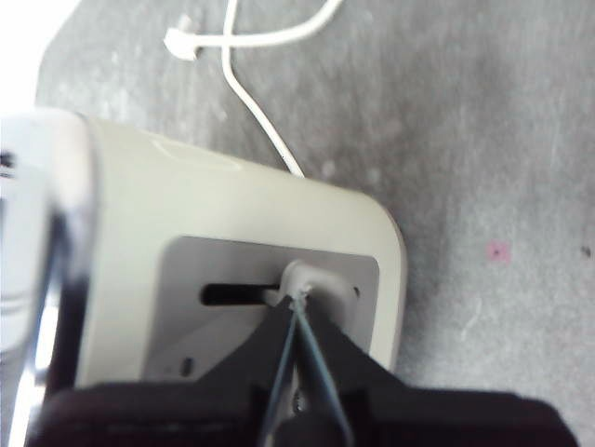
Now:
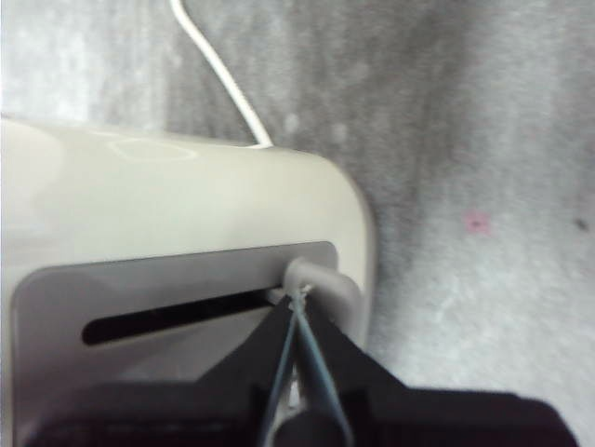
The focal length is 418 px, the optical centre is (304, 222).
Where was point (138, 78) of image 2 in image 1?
[180, 129]
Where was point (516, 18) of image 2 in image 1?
[527, 90]
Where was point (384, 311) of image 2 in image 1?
[412, 333]
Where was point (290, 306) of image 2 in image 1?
on the gripper
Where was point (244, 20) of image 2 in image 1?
[289, 84]
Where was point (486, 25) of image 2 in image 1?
[502, 94]
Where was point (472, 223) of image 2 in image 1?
[493, 252]
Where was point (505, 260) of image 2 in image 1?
[522, 283]
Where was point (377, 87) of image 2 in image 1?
[409, 140]
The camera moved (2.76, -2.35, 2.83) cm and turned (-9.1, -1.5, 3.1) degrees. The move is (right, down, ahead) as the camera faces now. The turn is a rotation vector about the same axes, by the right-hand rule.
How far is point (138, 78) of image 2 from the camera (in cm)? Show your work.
Same point in image 1: (180, 129)
Lens distortion: small
With the camera's turn undone = (180, 129) rotated by (9.1, 1.5, -3.1) degrees = (179, 64)
Parallax in x = 179 - 138 = 41 px
Pixels from centre = 179 - 304 = -125 px
Depth = (focal length * move right - pixels from centre * move ahead) / parallax = (418 * 2.76 - (-125) * 2.83) / 41 = (1153.68 - (-353.75)) / 41 = 1507.43 / 41 = 36.8 cm
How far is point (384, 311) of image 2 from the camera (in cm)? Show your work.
Same point in image 1: (412, 333)
Lens distortion: small
With the camera's turn undone = (412, 333) rotated by (9.1, 1.5, -3.1) degrees = (425, 259)
Parallax in y = 259 - 311 = -52 px
Pixels from centre = 259 - 222 = 37 px
Depth = (focal length * move down - pixels from centre * move ahead) / parallax = (418 * (-2.35) - 37 * 2.83) / (-52) = (-982.3 - 104.71) / (-52) = -1087.01 / (-52) = 20.9 cm
